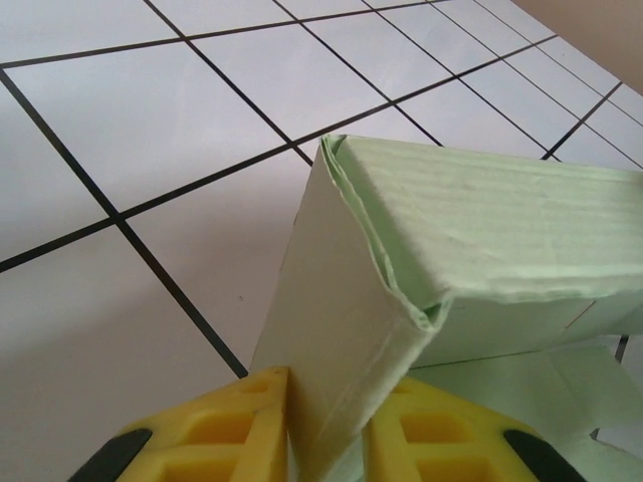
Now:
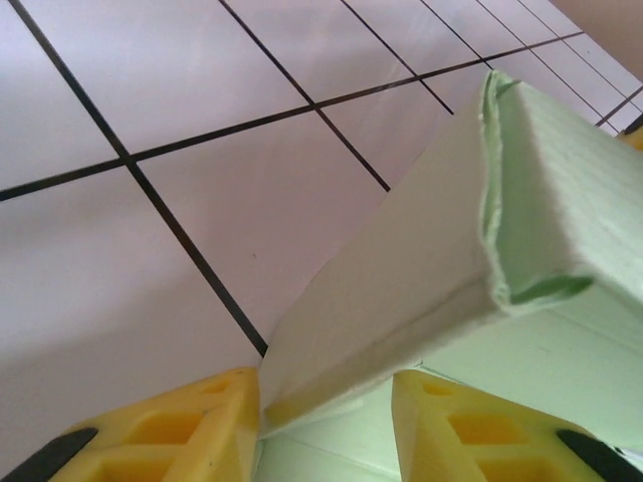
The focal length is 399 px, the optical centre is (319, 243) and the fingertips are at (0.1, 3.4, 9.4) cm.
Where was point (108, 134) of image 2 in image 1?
[96, 194]
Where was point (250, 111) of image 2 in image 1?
[230, 157]
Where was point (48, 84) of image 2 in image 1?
[38, 150]
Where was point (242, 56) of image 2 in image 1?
[221, 106]
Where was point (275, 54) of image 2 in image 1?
[252, 98]
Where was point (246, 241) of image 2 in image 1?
[232, 284]
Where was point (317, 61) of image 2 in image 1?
[293, 100]
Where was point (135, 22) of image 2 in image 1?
[117, 82]
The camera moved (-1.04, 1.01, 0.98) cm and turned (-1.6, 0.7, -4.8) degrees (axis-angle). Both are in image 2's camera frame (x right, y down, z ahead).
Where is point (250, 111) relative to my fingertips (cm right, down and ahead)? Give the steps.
Same point in image 1: (230, 157)
Lens distortion: small
Corrected for the turn = (230, 157) rotated by (1.6, -0.7, 4.8) degrees = (232, 138)
Disparity in y = 138 - 111 = 27 px
Pixels from centre = 138 - 243 = -105 px
Depth = (focal length * move down - pixels from centre * move ahead) / disparity = (399 * 1.01 - (-105) * 0.98) / 27 = (402.99 - (-102.9)) / 27 = 505.89 / 27 = 18.7 cm
Right of the camera = (x - centre x) * depth / focal length = (250 - 319) * 18.7 / 399 = -3.2 cm
Down from the camera = (y - centre y) * depth / focal length = (111 - 243) * 18.7 / 399 = -6.2 cm
Offset = (right, down, depth) - fingertips = (-3.2, -6.2, 18.7) - (0.1, 3.4, 9.4) = (-3.3, -9.6, 9.3) cm
Would closing now pinch that exact spot? no
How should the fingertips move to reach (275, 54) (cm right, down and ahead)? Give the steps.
Same point in image 1: (252, 98)
Lens distortion: small
Corrected for the turn = (252, 98) rotated by (1.6, -0.7, 4.8) degrees = (259, 80)
Disparity in y = 80 - 54 = 26 px
Pixels from centre = 80 - 243 = -163 px
Depth = (focal length * move down - pixels from centre * move ahead) / disparity = (399 * 1.01 - (-163) * 0.98) / 26 = (402.99 - (-159.74)) / 26 = 562.73 / 26 = 21.6 cm
Right of the camera = (x - centre x) * depth / focal length = (275 - 319) * 21.6 / 399 = -2.4 cm
Down from the camera = (y - centre y) * depth / focal length = (54 - 243) * 21.6 / 399 = -10.2 cm
Offset = (right, down, depth) - fingertips = (-2.4, -10.2, 21.6) - (0.1, 3.4, 9.4) = (-2.5, -13.6, 12.2) cm
Would closing now pinch that exact spot? no
